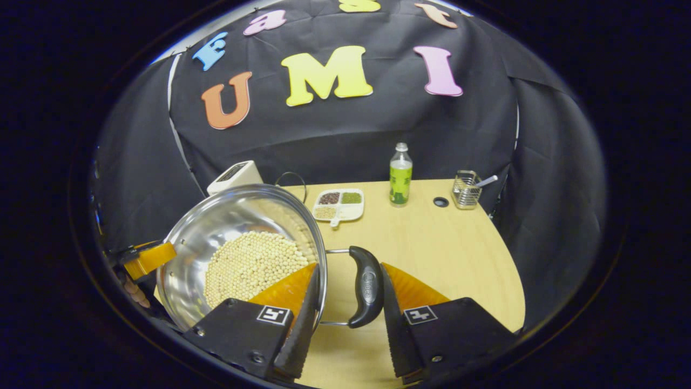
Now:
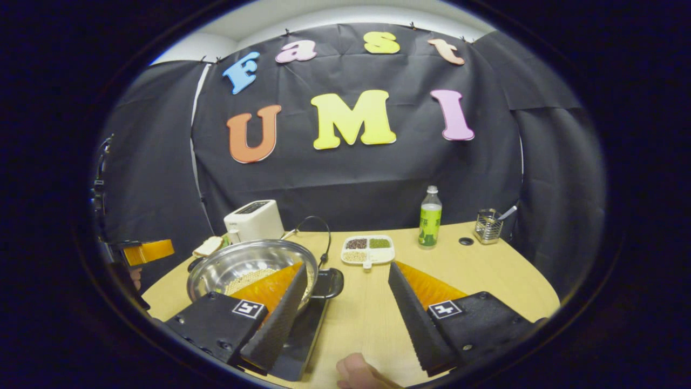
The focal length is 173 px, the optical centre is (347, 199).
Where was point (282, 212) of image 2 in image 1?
[261, 169]
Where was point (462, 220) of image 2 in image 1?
[442, 176]
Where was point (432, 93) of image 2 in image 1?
[415, 49]
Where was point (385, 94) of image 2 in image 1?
[362, 49]
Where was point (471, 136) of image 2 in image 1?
[458, 92]
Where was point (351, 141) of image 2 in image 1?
[324, 96]
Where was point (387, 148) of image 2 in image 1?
[363, 101]
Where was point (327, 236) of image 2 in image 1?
[303, 189]
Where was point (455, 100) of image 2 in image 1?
[443, 57]
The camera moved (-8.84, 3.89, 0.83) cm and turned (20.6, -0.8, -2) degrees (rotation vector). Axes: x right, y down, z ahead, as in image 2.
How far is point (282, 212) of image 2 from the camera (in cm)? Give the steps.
Same point in image 1: (261, 169)
Lens distortion: too large to triangulate
Depth ~ 79.1 cm
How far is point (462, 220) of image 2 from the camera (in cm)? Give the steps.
Same point in image 1: (442, 176)
Lens distortion: too large to triangulate
Depth ~ 71.9 cm
